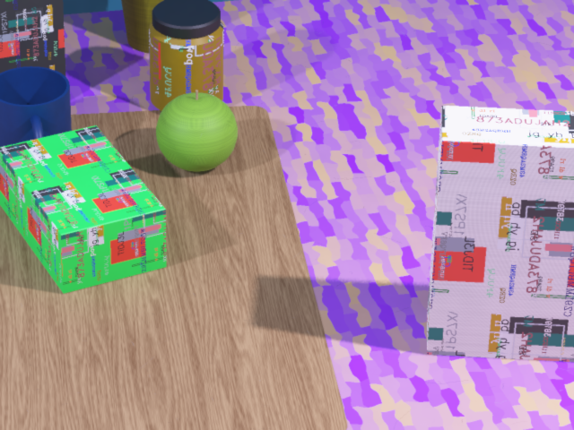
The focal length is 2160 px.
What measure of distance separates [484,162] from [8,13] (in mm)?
621

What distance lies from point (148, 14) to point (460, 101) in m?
0.35

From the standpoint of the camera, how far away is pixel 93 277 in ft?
6.57

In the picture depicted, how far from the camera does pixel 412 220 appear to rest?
2114 millimetres

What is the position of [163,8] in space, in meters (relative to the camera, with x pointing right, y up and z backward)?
(-0.128, 0.215, -2.243)

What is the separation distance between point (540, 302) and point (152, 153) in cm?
50.0

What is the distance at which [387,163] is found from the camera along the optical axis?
2.20 metres

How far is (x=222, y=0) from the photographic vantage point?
2559 mm

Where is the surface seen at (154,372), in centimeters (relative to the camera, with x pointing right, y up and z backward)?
(-11.6, -13.9, -190.0)

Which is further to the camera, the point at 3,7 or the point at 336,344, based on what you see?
the point at 3,7

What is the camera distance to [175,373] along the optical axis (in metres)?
1.90

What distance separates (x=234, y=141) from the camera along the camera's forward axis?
2164 millimetres

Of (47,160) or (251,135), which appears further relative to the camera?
(251,135)

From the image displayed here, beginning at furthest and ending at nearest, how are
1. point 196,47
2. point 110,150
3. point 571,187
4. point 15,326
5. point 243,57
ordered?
1. point 243,57
2. point 196,47
3. point 110,150
4. point 15,326
5. point 571,187

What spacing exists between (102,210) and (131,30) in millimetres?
434

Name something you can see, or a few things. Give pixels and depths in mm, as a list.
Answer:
- mug [33, 104]: 2215 mm

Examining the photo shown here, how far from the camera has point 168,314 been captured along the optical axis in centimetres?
197.3

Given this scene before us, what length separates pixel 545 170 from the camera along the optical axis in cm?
181.8
